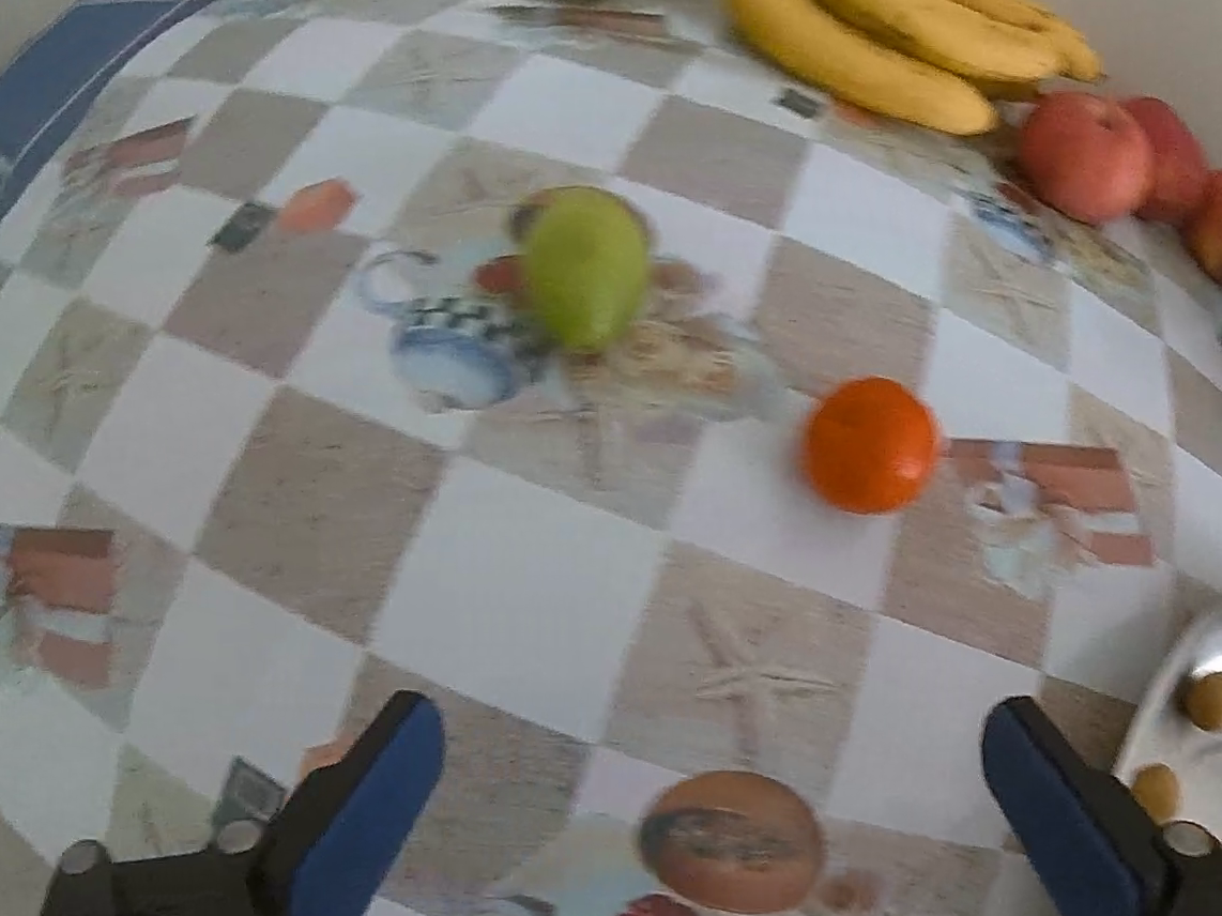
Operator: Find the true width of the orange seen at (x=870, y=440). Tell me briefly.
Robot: Approximately 3.8 cm.
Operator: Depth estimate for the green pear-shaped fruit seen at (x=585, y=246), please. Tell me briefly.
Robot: Close to 17.2 cm.
